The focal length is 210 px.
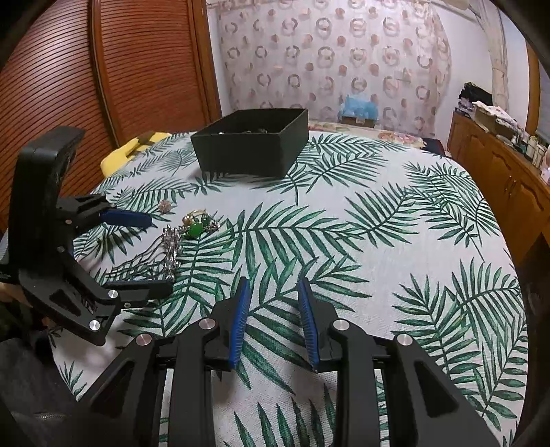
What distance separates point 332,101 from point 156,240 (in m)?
2.11

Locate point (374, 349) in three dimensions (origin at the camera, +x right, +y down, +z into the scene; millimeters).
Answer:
(38, 45, 65)

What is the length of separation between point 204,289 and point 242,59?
2384 mm

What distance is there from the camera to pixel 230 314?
3.41 inches

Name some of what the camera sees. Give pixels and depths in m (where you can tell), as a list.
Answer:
- patterned curtain (327, 62): 1.460 m
- wooden slatted door (103, 69)

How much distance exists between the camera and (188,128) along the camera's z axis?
114.3 centimetres

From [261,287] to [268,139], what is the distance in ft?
0.50

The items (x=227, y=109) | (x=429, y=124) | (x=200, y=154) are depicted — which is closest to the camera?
(x=200, y=154)

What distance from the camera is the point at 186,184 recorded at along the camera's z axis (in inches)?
10.35

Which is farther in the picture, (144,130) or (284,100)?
(284,100)

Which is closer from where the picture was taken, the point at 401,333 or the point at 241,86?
the point at 401,333

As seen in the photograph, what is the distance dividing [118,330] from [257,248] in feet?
0.46

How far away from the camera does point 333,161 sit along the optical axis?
26.8 cm

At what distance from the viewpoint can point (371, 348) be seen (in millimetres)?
64

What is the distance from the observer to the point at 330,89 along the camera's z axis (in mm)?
1649

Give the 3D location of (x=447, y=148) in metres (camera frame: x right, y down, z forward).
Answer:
(1.770, -0.848, 1.486)

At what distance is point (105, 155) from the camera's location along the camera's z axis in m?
0.70

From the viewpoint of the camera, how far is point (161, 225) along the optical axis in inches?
8.18
